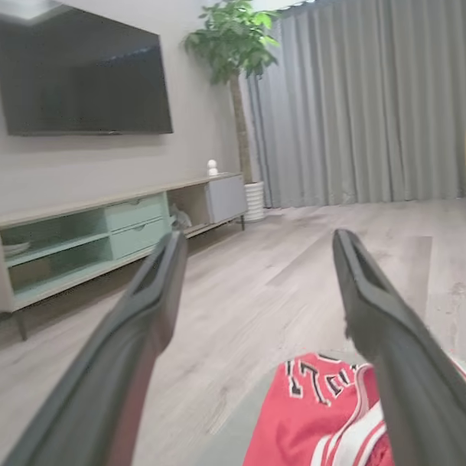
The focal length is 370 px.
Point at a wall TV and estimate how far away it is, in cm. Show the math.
Position in the image: (74, 69)
Opposite edges: (76, 9), (78, 134)
Size in the image = √((78 − 76)² + (134 − 9)²) = 125 px
Real size ≈ 71.7 cm
Depth = focal length × real size ÷ size in the image = 370 × 71.7 ÷ 125 = 212.2 cm
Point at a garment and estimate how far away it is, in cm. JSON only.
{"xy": [318, 418], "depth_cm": 30.9}
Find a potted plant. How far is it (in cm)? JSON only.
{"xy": [233, 43], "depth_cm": 309.7}
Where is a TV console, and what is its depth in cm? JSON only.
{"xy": [89, 234], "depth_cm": 196.8}
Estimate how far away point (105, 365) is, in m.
0.06
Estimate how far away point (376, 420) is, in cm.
30.2
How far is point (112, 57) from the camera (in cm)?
229.5
